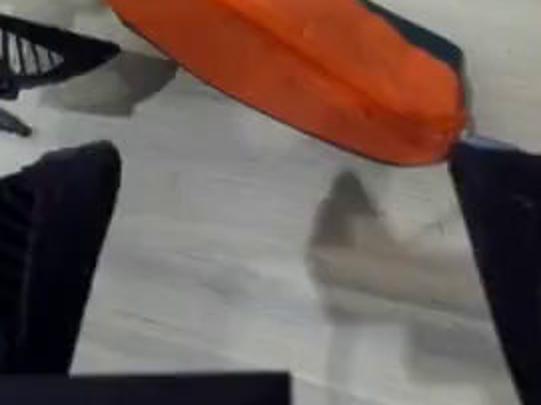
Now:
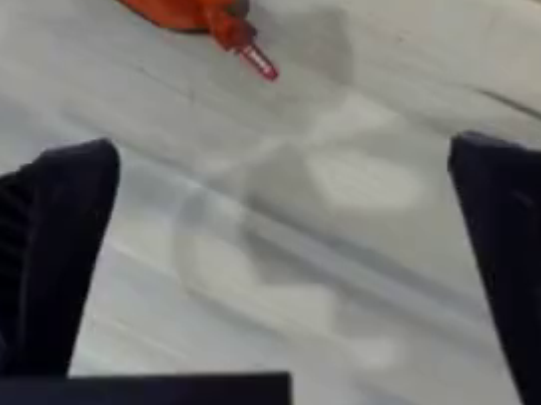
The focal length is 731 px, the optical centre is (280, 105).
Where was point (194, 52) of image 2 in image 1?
[432, 182]
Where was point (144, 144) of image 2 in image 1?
[405, 288]
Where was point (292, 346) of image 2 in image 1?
out of view
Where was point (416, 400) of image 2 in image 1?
out of view
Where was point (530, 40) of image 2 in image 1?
out of view
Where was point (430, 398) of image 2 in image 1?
out of view
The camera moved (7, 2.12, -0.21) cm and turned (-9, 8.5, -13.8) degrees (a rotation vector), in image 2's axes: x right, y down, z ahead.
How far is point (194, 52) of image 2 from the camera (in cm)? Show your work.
In image 1: (432, 182)
Lens distortion: small
Corrected for the turn = (432, 182) rotated by (9, -8.5, 13.8) degrees = (313, 88)
Parallax in x = 313 − 194 = 119 px
Pixels from centre = 313 − 280 = 33 px
Depth = (focal length × move right − pixels from centre × move ahead) ÷ parallax = (731 × 7 − 33 × (-0.21)) ÷ 119 = (5117 − (-6.93)) ÷ 119 = 5123.93 ÷ 119 = 43.1 cm
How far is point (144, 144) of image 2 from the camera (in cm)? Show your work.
In image 1: (405, 288)
Lens distortion: small
Corrected for the turn = (405, 288) rotated by (9, -8.5, 13.8) degrees = (262, 180)
Parallax in x = 262 − 144 = 118 px
Pixels from centre = 262 − 280 = -18 px
Depth = (focal length × move right − pixels from centre × move ahead) ÷ parallax = (731 × 7 − (-18) × (-0.21)) ÷ 118 = (5117 − 3.78) ÷ 118 = 5113.22 ÷ 118 = 43.3 cm
